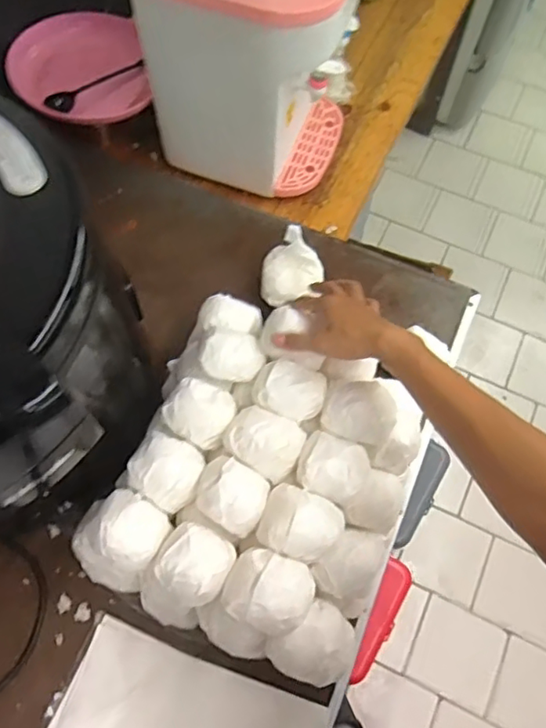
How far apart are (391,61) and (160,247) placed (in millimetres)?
671

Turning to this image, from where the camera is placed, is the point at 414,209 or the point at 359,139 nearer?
the point at 359,139

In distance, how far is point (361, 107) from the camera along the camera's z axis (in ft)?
3.673

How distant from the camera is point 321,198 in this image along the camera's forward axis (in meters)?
1.019

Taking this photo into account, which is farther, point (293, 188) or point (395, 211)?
point (395, 211)

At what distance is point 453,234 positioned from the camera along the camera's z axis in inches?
79.53

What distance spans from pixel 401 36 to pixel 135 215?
0.726m

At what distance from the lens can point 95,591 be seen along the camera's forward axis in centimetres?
70.0

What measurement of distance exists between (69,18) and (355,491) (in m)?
0.915

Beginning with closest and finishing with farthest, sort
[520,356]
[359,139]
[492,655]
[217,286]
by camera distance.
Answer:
1. [217,286]
2. [359,139]
3. [492,655]
4. [520,356]

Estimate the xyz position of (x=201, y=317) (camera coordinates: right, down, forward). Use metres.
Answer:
(-0.092, -0.060, 0.754)

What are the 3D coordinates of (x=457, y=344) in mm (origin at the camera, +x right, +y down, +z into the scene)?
(267, -28, 844)

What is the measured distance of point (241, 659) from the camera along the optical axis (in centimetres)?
65.6

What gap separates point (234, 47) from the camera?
78.9cm

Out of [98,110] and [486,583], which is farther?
[486,583]

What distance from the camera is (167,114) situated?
920 mm

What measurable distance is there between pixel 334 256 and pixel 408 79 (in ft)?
1.635

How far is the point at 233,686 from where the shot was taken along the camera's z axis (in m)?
0.654

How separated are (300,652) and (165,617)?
6.32 inches

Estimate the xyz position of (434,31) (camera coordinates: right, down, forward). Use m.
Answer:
(0.343, -0.705, 1.240)

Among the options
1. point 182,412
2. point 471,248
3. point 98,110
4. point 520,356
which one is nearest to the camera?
point 182,412

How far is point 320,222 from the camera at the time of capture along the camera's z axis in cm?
100.4

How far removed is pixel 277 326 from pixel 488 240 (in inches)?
61.04
